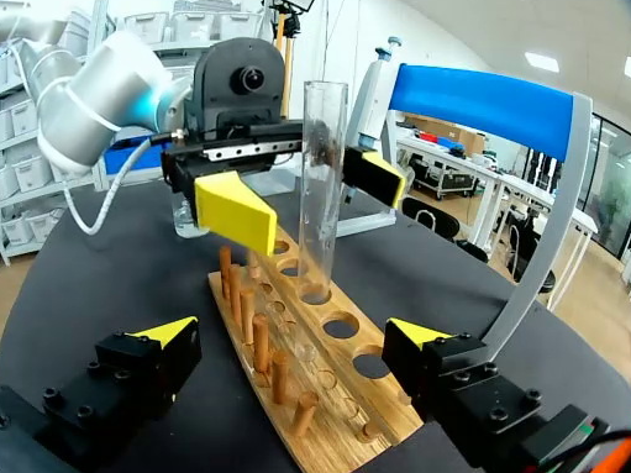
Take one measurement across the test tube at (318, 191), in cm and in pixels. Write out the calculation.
True size ~ 1.9 cm
Edge pixels: (301, 191), (339, 193)
Size in pixels = sqrt((339 - 301)**2 + (193 - 191)**2) = 38 px
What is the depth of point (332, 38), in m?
2.151
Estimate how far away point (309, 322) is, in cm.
14.2
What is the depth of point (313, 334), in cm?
13.6
